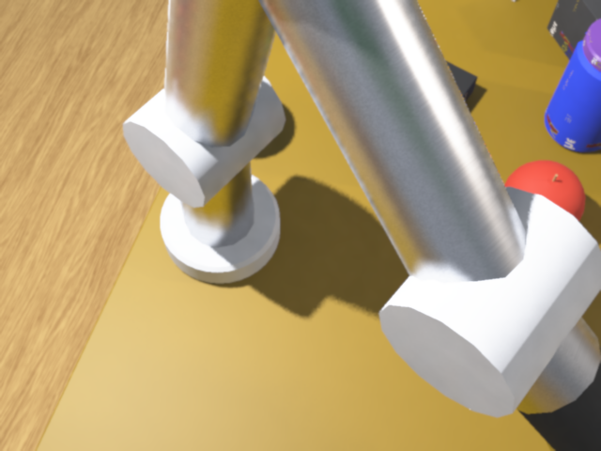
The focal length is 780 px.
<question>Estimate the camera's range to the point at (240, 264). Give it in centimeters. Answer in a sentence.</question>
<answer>The point at (240, 264) lies at roughly 77.7 cm from the camera.</answer>
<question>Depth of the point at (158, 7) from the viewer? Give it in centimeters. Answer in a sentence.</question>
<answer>The range from the camera to the point at (158, 7) is 192.1 cm.</answer>
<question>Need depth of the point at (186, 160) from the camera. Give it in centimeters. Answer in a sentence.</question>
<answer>Judging by eye, the point at (186, 160) is 60.6 cm from the camera.</answer>
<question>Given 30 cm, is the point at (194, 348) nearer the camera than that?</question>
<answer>no</answer>
